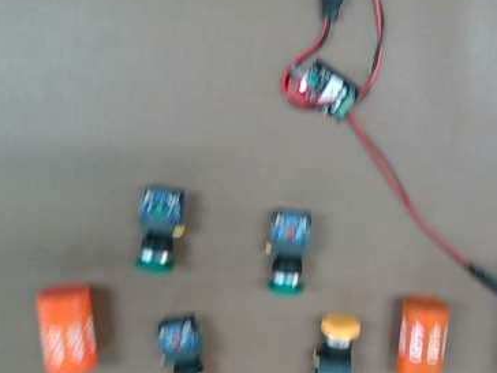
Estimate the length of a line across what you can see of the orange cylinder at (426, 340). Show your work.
Actual size: about 4.4 cm
Endpoints: (399, 338), (445, 343)
Size in the image = sqrt((445 - 399)^2 + (343 - 338)^2) = 46 px
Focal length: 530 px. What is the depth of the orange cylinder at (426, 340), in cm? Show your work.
Distance = focal length * actual size / size in the image = 530 * 4.4 / 46 = 50.7 cm
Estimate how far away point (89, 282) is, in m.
0.531
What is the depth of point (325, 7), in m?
0.465
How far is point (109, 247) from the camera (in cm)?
52.3
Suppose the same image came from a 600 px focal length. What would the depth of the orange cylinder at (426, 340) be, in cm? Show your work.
Distance = focal length * actual size / size in the image = 600 * 4.4 / 46 = 57.4 cm
